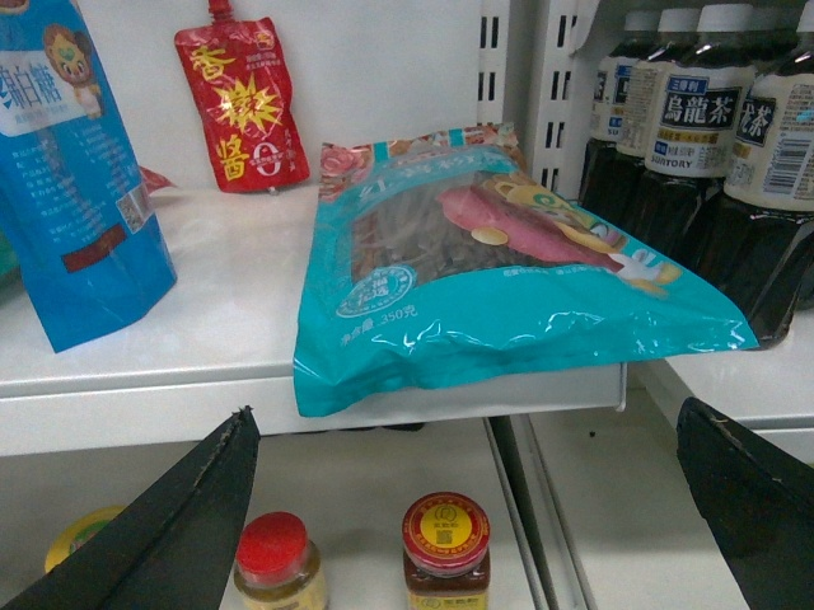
The straight-line distance between the gripper tips and the blue bag @ (75, 191) is 25.6 centimetres.
Relative to the gripper, the teal bag @ (482, 291) is on the right.
